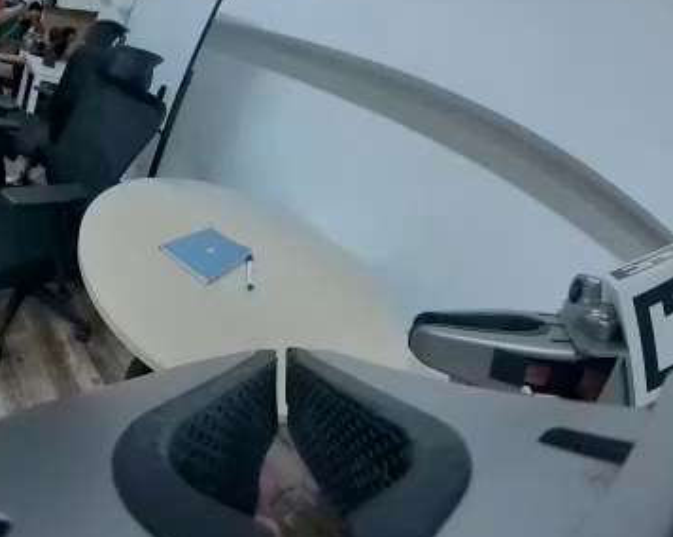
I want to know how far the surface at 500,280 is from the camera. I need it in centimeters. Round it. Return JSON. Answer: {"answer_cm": 115}
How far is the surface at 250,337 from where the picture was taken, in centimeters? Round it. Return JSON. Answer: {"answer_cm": 55}
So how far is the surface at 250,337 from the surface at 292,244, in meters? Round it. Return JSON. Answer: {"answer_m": 0.56}
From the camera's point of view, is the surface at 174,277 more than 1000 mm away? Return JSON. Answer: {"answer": false}
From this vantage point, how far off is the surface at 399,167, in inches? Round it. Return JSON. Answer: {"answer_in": 47}
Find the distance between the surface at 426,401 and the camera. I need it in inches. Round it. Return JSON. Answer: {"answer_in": 3}
